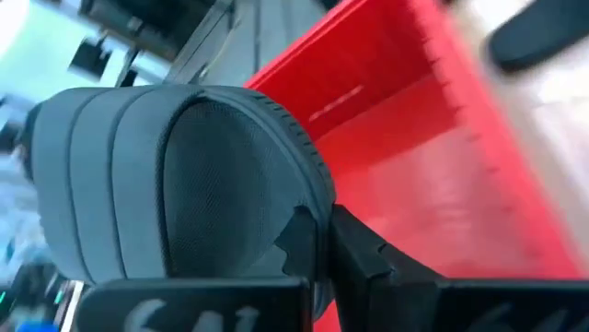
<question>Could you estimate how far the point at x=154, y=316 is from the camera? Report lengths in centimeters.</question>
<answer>Roughly 3.5 centimeters from the viewpoint.</answer>
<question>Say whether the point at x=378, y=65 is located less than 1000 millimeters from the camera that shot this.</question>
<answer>yep</answer>
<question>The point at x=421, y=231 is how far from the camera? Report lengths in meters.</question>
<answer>I'd say 0.438 meters.</answer>
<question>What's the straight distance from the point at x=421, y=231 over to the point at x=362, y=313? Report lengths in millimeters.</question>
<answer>~416 millimeters</answer>
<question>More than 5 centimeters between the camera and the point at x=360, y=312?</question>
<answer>yep</answer>
